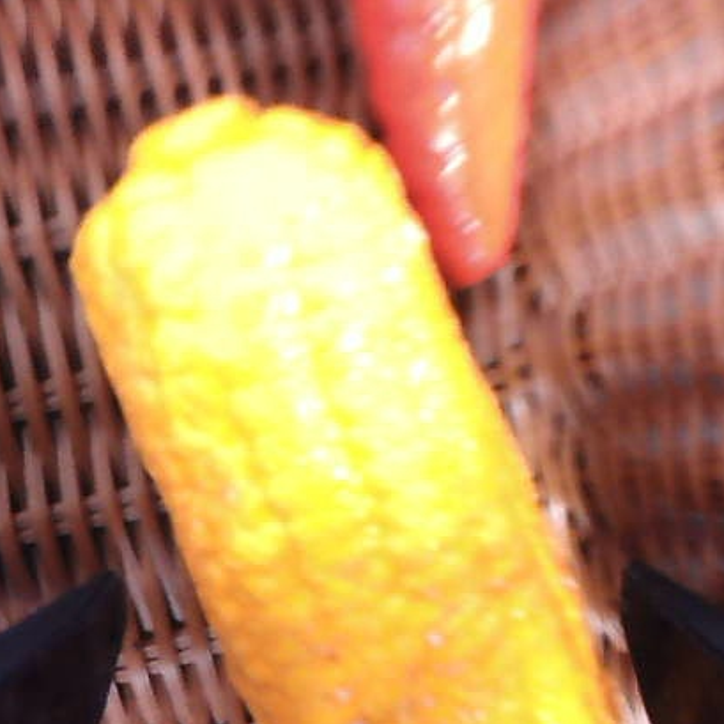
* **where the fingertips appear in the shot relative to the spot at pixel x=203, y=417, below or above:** below
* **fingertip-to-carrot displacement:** 10 millimeters right, then 71 millimeters up, then 17 millimeters forward
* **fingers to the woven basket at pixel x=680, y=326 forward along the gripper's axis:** 7 millimeters
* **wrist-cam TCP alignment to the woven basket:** 43 millimeters right, then 40 millimeters up
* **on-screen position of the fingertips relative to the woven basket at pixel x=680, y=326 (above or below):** below
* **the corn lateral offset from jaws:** 5 millimeters left
